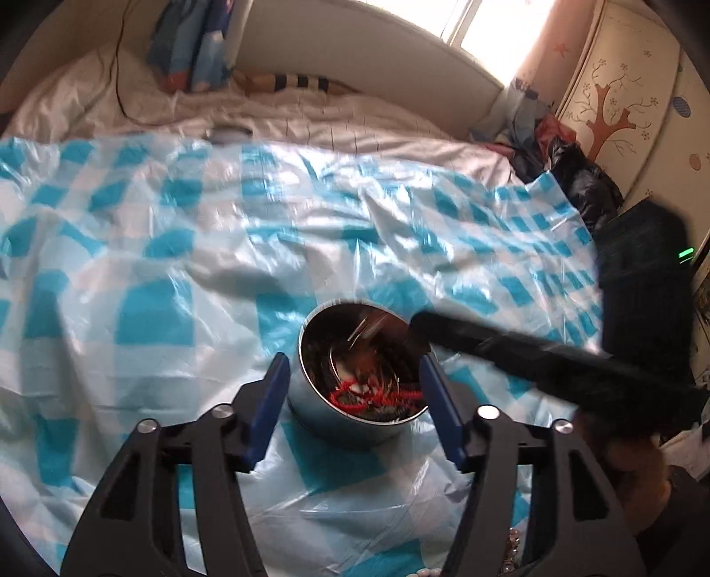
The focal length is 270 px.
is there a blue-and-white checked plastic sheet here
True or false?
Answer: true
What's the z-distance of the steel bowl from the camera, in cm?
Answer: approximately 15.3 cm
